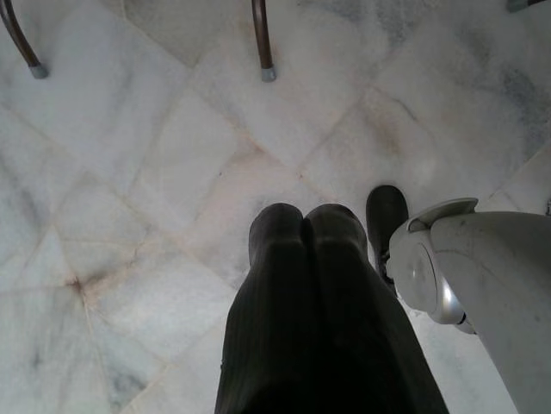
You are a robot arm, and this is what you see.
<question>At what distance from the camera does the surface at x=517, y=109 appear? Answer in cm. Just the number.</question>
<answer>58.3</answer>
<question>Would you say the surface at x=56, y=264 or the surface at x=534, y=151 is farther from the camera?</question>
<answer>surface at x=56, y=264</answer>
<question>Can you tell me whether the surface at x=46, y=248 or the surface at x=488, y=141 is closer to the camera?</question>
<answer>surface at x=488, y=141</answer>
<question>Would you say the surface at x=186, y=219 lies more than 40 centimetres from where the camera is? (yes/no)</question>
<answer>yes</answer>
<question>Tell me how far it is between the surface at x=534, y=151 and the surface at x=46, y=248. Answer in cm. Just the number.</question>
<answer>93.3</answer>
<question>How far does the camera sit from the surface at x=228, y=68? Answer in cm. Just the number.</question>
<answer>63.6</answer>
